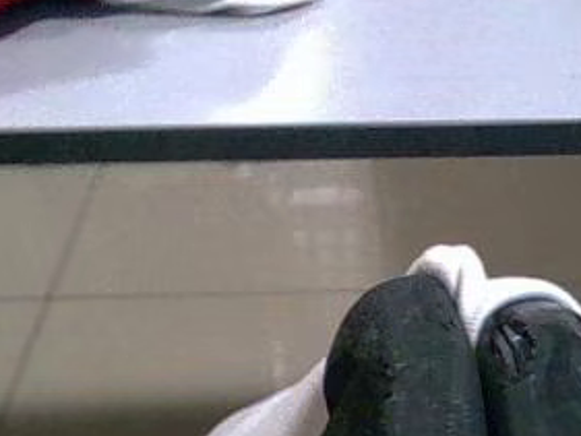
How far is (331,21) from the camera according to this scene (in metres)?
0.43

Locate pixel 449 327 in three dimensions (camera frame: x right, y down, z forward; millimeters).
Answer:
(15, 11, 80)

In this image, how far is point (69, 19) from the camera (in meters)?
0.43

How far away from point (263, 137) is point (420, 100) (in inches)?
2.75

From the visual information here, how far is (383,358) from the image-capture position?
7.5cm

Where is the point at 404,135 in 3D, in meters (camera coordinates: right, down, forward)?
(0.047, -0.033, 0.344)

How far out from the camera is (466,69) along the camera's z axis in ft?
1.27

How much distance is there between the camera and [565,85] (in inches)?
14.65

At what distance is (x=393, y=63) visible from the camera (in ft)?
1.29

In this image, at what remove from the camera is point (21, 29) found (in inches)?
16.53

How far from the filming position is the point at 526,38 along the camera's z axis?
42.0cm

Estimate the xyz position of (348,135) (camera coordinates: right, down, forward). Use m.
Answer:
(0.024, -0.033, 0.344)

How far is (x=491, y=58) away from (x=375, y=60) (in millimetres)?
55

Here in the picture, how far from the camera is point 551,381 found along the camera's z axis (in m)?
0.07
